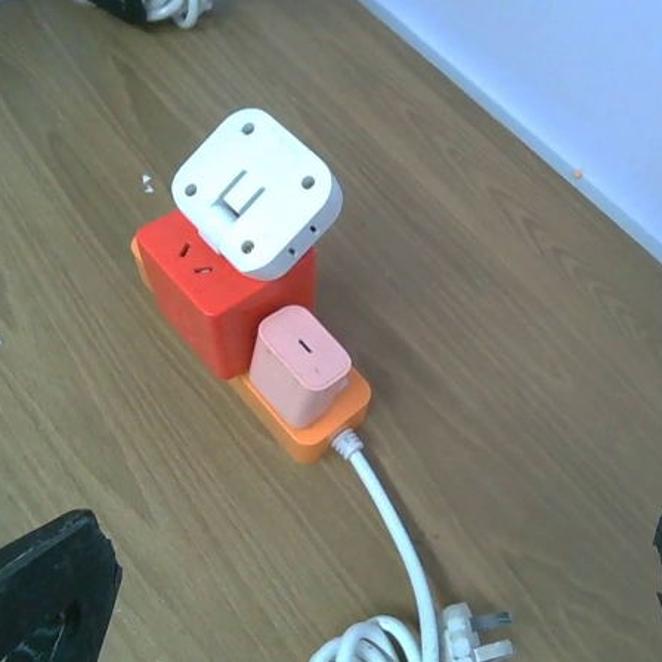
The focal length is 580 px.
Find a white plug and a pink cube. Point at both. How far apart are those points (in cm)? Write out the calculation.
White plug: pixel (257, 195), depth ≈ 23.9 cm
Pink cube: pixel (300, 365), depth ≈ 25.1 cm
Difference in the image plane ≈ 7.2 cm
Depth difference = 25.1 − 23.9 = 1.2 cm
Distance = √(difference in the image plane² + depth difference²) = √(7.2² + 1.2²) = 7.3 cm
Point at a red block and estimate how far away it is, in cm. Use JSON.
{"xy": [212, 303], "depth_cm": 23.9}
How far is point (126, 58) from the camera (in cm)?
43.3
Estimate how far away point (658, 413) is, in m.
0.36
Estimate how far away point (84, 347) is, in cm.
31.8
